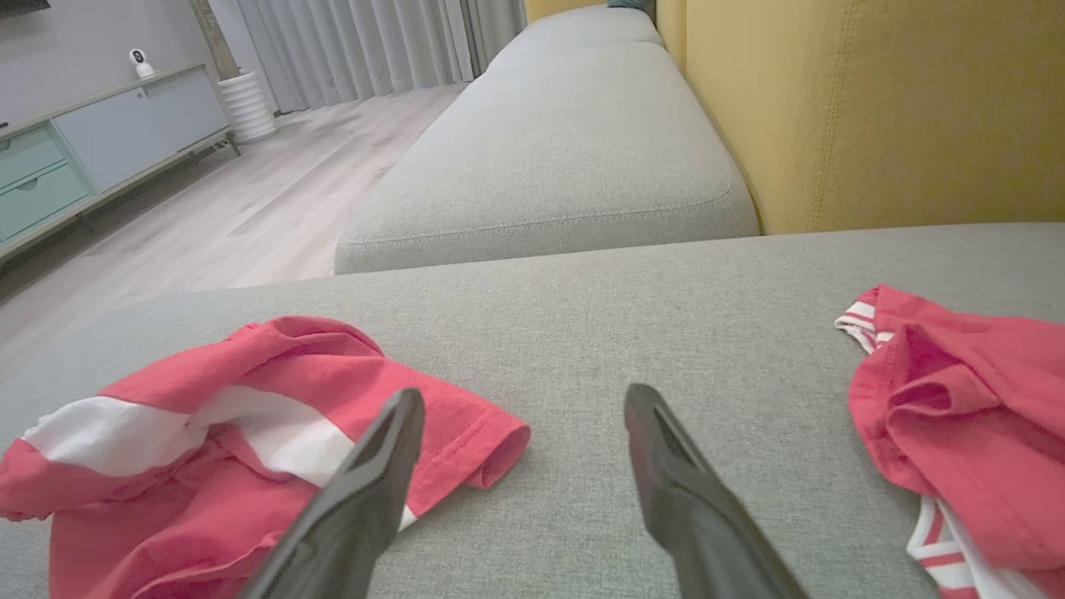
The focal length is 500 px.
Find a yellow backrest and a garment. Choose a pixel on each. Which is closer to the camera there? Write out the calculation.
Yellow backrest: at (926, 90), depth ~ 40.6 cm
Garment: at (176, 466), depth ~ 25.6 cm
Comparison: 25.6 < 40.6
Closer: garment
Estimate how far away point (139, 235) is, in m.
2.05
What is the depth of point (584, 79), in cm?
102.5
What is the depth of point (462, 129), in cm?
88.7
